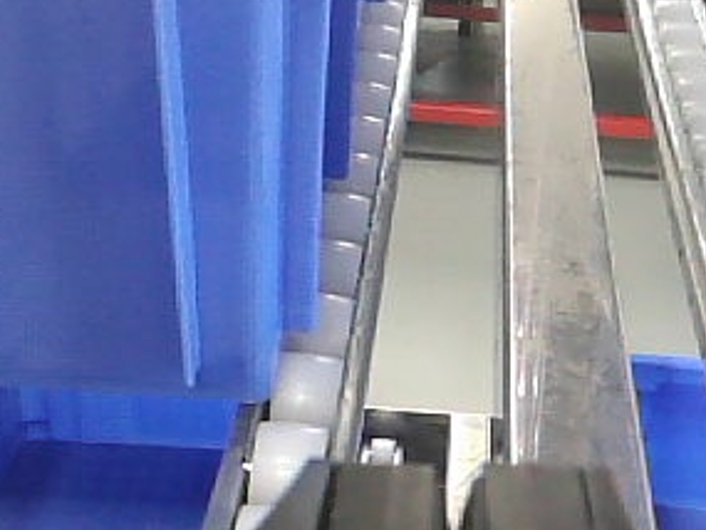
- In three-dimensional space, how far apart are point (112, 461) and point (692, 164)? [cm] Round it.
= 68
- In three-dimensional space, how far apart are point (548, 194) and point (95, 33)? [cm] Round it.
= 22
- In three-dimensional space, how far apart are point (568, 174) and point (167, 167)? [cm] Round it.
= 21
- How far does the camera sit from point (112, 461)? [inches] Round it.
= 43
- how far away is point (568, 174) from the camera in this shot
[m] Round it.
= 0.50
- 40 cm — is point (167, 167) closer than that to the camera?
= Yes
